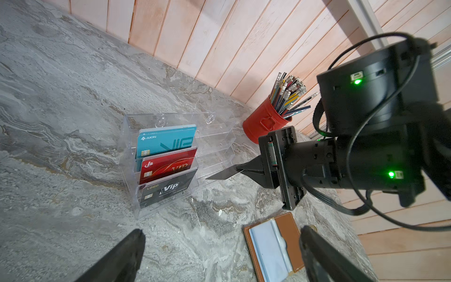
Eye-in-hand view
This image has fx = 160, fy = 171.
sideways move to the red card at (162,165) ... Left 0.080m
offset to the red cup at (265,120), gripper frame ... Right 0.132m, down 0.055m, forward 0.366m
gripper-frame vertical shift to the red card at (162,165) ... Down 0.036m
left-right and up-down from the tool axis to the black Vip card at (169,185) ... Left 0.075m, down 0.072m
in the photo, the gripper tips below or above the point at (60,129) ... Below
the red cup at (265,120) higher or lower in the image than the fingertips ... Higher
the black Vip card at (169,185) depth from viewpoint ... 0.242m
